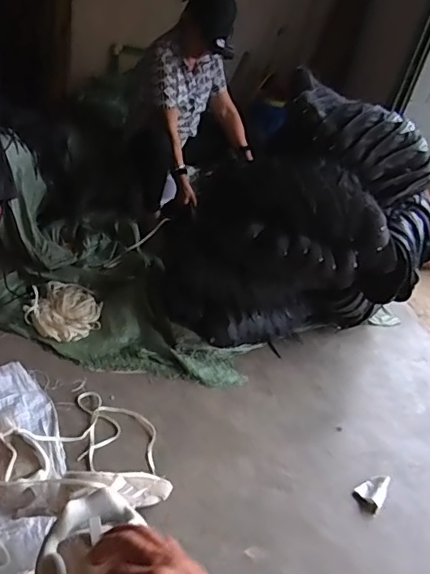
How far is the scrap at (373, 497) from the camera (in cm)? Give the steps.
Edge pixels: (372, 477), (372, 515)
Actual size ≈ 10.0 cm
Size in pixels = 515 - 477 = 38 px
Focal length ≈ 520 px
Distance = focal length * actual size / size in pixels = 520 * 10.0 / 38 = 136.8 cm
